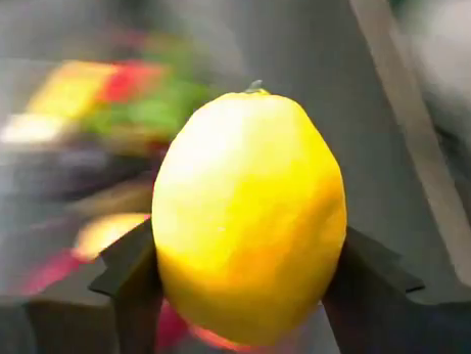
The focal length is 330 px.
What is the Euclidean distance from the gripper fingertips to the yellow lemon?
3.8cm
